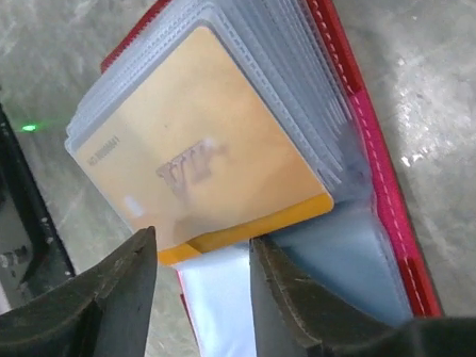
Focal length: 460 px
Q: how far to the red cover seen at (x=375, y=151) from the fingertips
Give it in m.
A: 0.062 m.
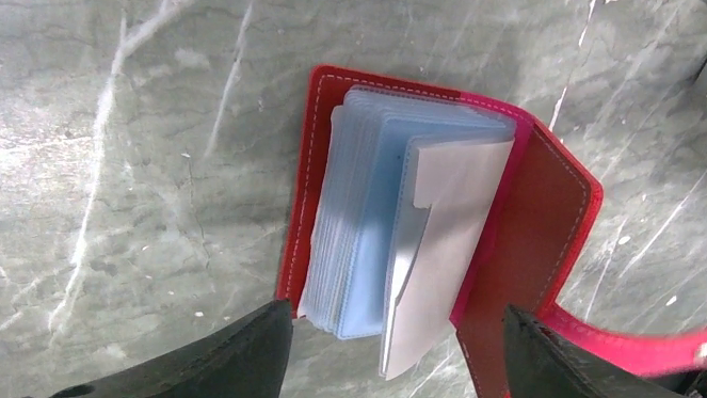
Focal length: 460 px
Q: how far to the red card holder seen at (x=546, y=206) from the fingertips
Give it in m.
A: 0.060 m.
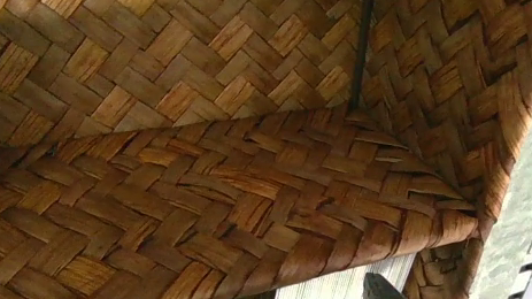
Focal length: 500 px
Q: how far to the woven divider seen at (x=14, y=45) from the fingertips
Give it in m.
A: 0.096 m.
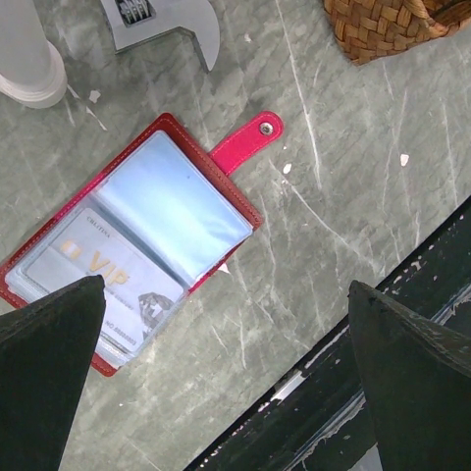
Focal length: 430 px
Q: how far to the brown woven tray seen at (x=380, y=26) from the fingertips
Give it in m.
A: 0.207 m.
